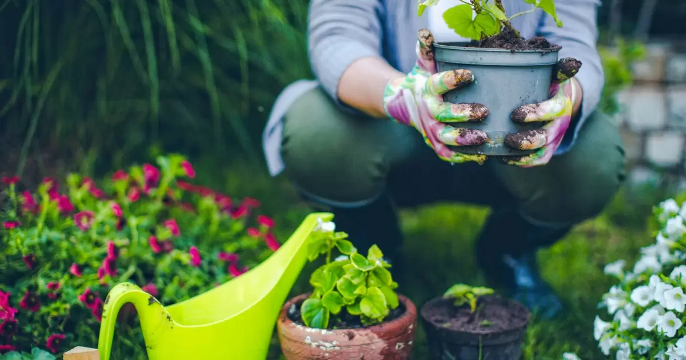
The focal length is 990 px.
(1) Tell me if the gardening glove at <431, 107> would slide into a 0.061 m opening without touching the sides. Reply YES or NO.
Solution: NO
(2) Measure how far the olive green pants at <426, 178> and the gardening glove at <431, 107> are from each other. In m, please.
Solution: 0.32 m
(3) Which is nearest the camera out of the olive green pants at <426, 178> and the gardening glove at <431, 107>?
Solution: The gardening glove
